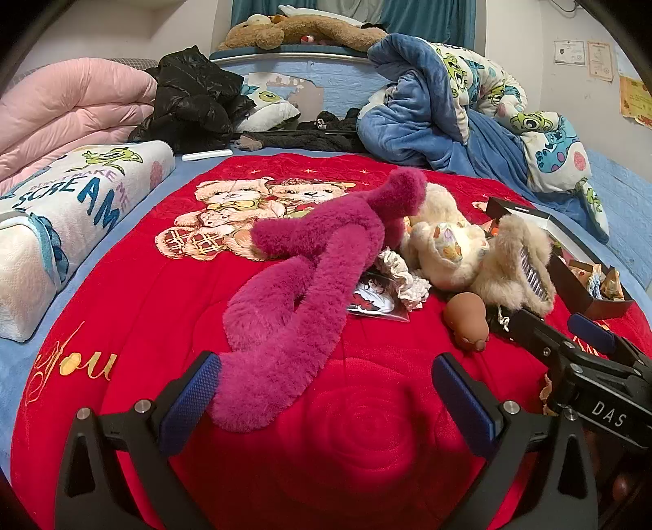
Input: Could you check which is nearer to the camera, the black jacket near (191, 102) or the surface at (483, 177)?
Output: black jacket near (191, 102)
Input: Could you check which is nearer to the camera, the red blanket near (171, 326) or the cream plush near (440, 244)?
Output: red blanket
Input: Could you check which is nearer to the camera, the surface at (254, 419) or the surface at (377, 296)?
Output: surface at (254, 419)
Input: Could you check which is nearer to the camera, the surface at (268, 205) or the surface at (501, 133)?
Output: surface at (268, 205)
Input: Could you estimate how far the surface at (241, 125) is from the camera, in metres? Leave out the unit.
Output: 0.86
